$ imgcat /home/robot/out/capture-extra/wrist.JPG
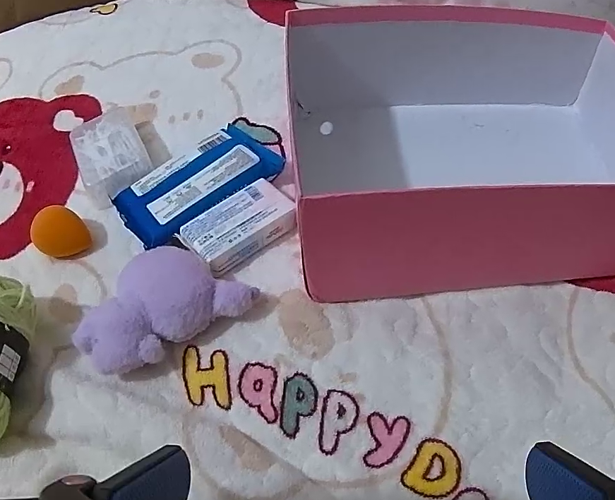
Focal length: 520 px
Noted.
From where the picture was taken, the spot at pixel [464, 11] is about 0.383 metres away.
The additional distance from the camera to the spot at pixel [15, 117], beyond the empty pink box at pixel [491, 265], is 0.158 metres.
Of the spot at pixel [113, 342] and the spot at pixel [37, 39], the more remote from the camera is the spot at pixel [37, 39].
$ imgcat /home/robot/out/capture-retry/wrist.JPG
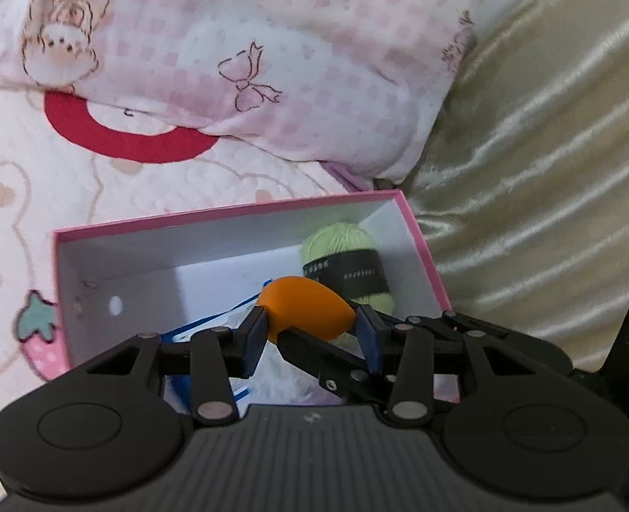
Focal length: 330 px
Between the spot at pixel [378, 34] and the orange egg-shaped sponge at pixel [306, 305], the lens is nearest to the orange egg-shaped sponge at pixel [306, 305].
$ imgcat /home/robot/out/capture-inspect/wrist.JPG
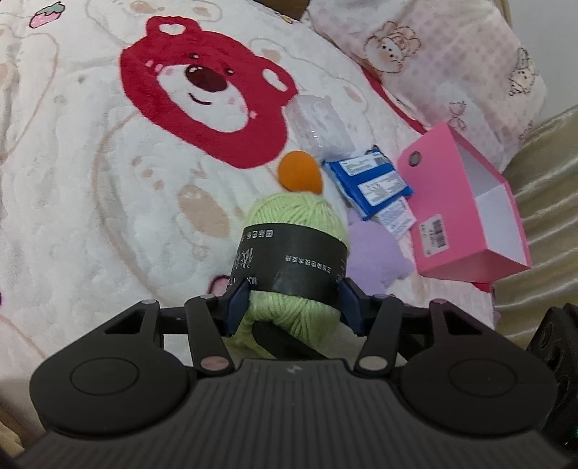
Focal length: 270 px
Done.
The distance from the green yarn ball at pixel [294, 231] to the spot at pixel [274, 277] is 0.029 metres.
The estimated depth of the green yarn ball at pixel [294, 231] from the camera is 0.153 metres.
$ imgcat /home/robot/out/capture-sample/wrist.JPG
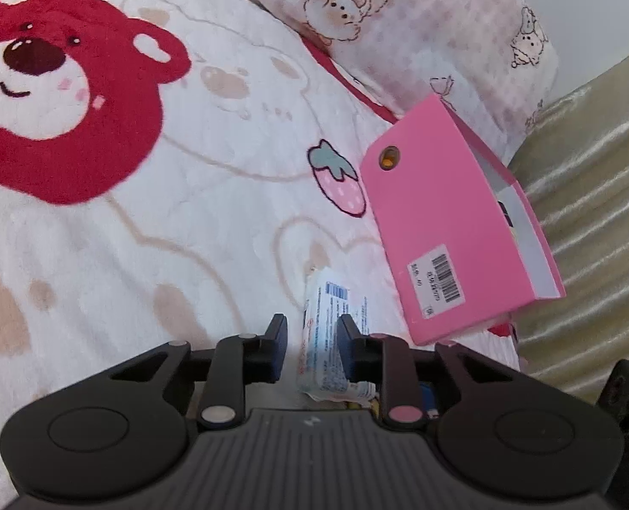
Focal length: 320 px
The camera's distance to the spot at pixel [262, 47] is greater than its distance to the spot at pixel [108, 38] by 0.131 metres.
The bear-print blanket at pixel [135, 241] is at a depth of 0.136 metres.
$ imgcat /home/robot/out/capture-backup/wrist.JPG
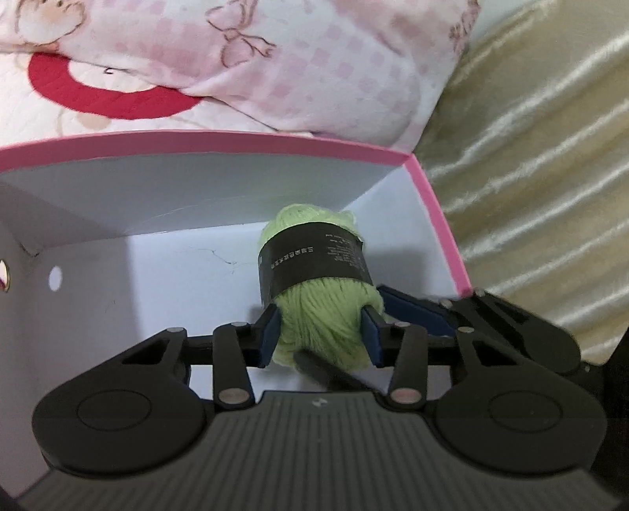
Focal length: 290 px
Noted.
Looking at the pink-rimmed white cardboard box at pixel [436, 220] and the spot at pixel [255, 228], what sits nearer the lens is the pink-rimmed white cardboard box at pixel [436, 220].
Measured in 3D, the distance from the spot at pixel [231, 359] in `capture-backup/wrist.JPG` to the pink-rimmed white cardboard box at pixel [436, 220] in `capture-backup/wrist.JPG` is 0.171 metres.
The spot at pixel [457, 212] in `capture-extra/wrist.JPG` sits 0.281 metres from the camera.
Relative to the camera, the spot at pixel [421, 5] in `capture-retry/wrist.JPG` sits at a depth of 0.257 metres.
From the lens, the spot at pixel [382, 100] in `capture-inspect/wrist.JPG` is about 0.460 metres away.
